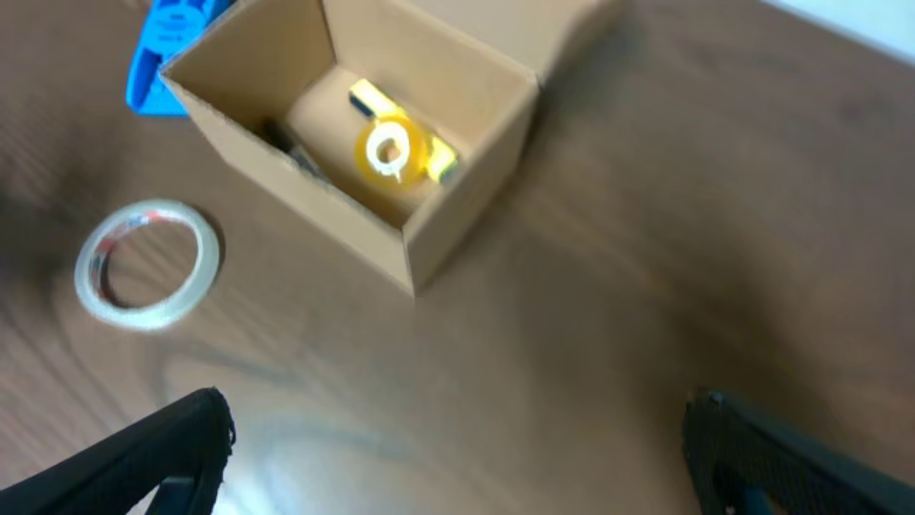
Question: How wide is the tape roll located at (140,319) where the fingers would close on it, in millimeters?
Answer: 96 millimeters

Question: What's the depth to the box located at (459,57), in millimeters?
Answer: 309 millimeters

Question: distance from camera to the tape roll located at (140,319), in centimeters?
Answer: 31.7 centimeters

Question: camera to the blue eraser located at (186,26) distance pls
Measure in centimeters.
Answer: 38.9 centimeters

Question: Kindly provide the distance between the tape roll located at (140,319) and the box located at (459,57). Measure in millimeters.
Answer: 282 millimeters

